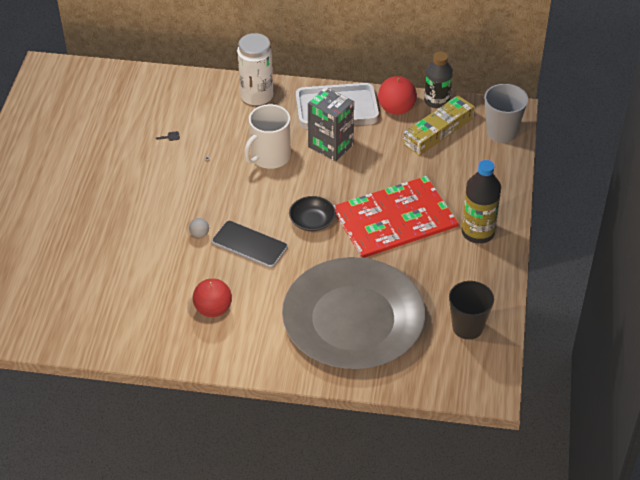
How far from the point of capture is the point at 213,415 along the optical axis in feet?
11.291

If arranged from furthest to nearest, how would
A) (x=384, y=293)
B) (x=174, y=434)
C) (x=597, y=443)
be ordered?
(x=174, y=434) > (x=597, y=443) > (x=384, y=293)

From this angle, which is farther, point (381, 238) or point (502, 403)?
point (381, 238)

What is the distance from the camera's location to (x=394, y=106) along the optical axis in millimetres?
2838

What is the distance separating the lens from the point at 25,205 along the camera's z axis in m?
2.709

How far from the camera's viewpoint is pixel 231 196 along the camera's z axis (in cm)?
272.4

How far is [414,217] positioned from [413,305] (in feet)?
0.763

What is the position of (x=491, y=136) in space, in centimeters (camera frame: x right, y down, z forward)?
(36.3, -21.9, 282.5)

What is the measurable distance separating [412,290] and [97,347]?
59.8cm

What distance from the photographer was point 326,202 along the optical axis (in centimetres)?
268.5

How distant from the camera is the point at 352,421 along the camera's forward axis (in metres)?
3.427

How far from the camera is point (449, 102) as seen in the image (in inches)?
112.43

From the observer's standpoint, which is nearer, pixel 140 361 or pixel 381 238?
pixel 140 361

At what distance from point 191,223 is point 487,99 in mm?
679

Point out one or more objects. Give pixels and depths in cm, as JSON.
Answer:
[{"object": "box", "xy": [330, 123], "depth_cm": 271.9}, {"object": "phone", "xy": [249, 244], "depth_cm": 262.5}]

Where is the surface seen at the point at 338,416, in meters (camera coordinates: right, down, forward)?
(0.048, 0.454, 3.438)

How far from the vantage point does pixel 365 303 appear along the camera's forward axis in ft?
8.299

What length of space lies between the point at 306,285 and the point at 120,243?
15.31 inches
